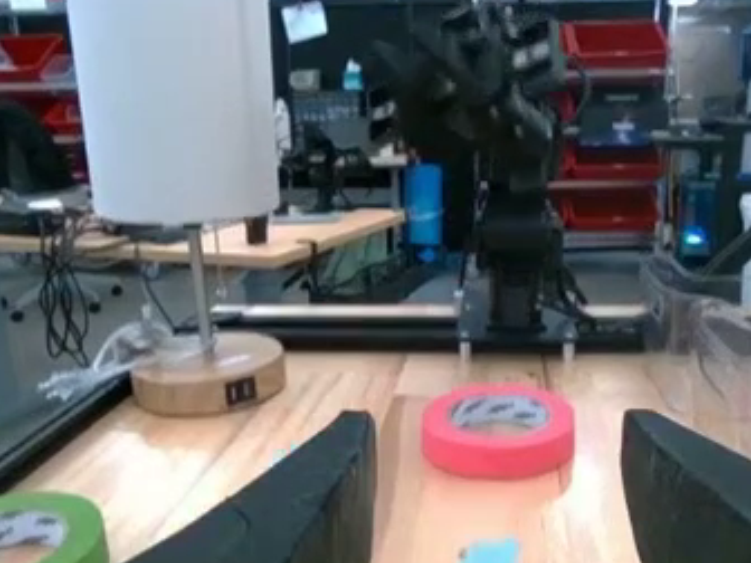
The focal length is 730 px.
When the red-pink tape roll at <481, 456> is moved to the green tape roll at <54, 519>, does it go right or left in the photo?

left

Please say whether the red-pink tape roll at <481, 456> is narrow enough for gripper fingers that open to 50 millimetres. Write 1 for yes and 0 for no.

0

